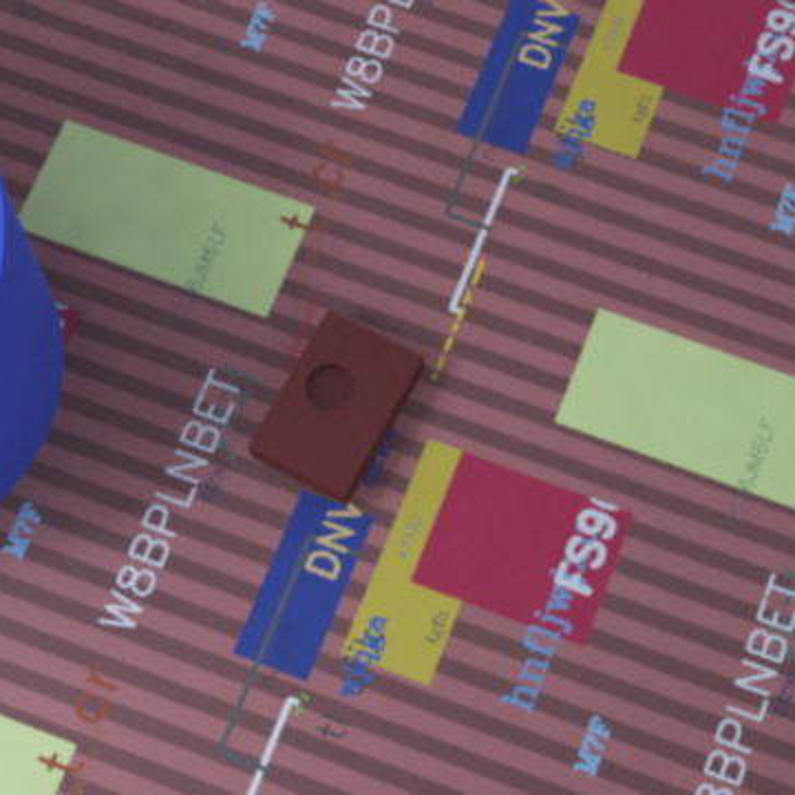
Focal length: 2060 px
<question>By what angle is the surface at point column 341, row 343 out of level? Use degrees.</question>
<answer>0</answer>
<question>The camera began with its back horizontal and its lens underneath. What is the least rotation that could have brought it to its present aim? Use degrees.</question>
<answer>19</answer>
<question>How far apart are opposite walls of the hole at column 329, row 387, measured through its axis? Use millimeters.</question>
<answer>24</answer>
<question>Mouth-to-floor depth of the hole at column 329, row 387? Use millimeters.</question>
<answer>5</answer>
